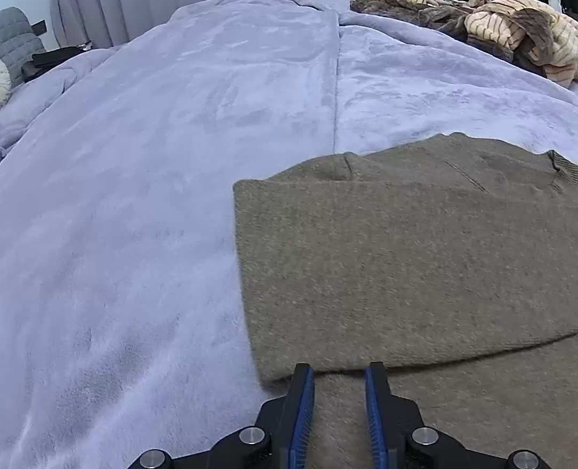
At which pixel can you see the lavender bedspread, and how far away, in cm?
(124, 191), 26.8 centimetres
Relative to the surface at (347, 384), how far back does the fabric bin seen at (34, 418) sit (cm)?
I don't see any fabric bin in this image.
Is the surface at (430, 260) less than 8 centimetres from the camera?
no
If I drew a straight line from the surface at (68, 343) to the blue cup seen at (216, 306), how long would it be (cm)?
I can't spot any blue cup.
